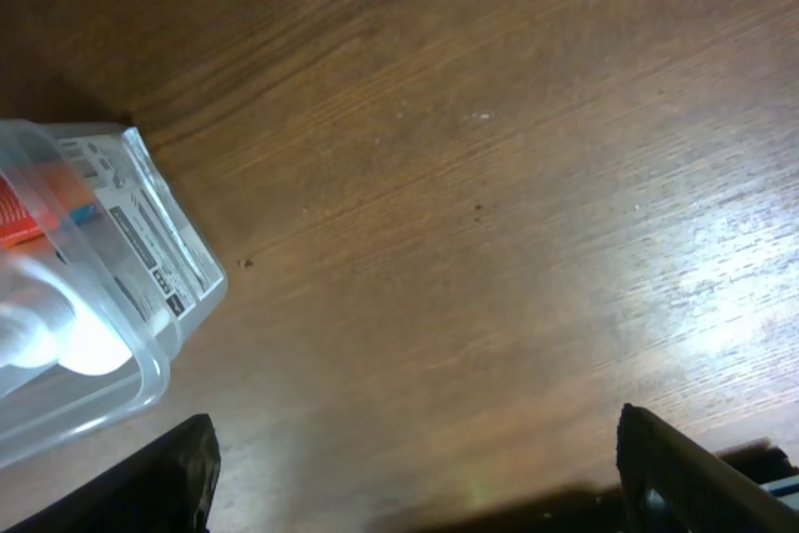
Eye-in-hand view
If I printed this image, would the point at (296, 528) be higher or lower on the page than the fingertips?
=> Lower.
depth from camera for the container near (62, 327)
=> Roughly 177 millimeters.
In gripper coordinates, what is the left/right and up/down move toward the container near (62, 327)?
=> Left by 125 millimeters, then down by 24 millimeters.
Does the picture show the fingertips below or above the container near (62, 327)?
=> Below.
